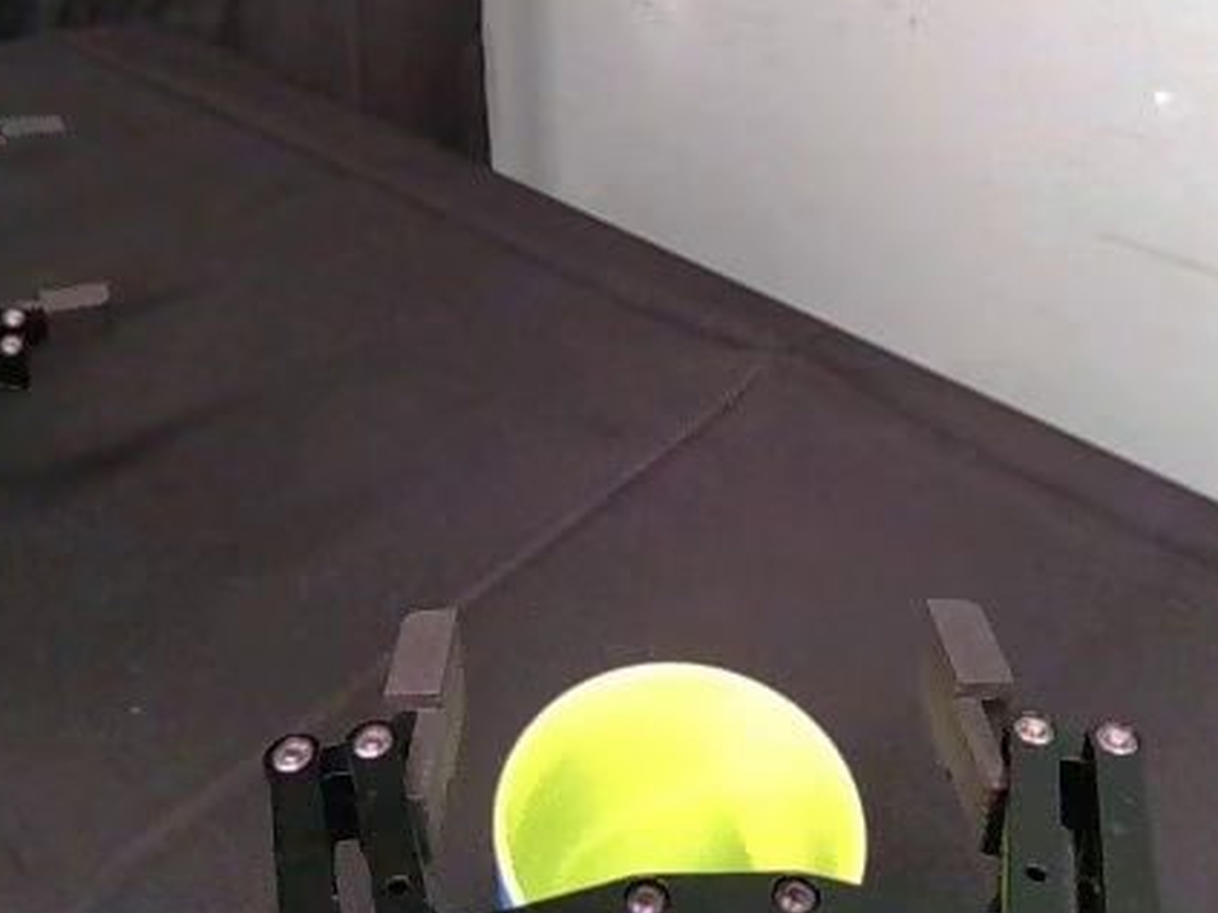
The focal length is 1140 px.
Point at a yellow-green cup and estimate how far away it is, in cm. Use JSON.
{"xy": [678, 804], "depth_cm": 23.3}
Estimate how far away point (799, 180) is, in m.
0.812
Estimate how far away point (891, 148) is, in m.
0.747
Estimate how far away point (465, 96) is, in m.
0.837
